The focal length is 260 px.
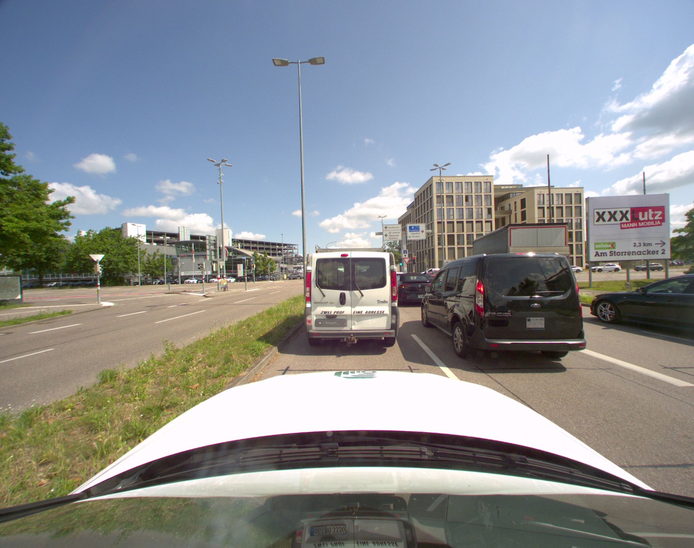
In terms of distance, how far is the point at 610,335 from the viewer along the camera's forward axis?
5999mm

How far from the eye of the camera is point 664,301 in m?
6.10

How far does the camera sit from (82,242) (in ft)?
162

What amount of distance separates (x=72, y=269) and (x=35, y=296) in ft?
76.0

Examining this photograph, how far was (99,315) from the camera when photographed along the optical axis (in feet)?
40.7

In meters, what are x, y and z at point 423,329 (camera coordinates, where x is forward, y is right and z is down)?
(7.04, 1.93, 1.52)

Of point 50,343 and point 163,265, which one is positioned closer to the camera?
point 50,343

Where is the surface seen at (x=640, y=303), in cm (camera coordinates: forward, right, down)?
(661, 733, 78)

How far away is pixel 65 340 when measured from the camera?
692 centimetres

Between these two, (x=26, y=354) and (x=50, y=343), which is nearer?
(x=26, y=354)

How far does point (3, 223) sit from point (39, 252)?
5057cm

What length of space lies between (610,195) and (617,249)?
11.6 ft

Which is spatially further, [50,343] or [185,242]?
[185,242]

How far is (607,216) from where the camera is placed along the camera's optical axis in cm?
1710

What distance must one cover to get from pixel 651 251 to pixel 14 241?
43512 mm

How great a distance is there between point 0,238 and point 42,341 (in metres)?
20.0

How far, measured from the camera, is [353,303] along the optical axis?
16.4 feet

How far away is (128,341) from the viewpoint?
6.34 m

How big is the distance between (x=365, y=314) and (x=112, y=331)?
8.39m

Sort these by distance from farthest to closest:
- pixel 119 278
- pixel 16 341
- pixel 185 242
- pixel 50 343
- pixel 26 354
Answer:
1. pixel 185 242
2. pixel 119 278
3. pixel 16 341
4. pixel 50 343
5. pixel 26 354

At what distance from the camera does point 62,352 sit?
5.68 m

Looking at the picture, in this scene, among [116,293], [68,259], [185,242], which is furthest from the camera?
[185,242]

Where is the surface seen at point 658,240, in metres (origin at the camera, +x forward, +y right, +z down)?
(16.99, 20.09, -2.05)
